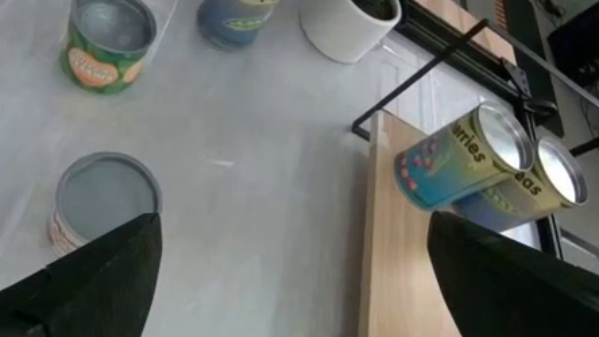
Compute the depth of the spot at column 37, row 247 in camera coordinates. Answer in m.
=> Approximately 0.277 m.
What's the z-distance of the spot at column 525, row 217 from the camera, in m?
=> Approximately 0.425 m.
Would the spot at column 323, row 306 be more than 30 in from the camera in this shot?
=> No.
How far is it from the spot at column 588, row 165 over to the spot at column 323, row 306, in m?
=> Approximately 3.309 m.
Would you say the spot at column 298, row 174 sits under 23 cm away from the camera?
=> No.
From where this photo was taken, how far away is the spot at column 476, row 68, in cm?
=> Approximately 71.6 cm.
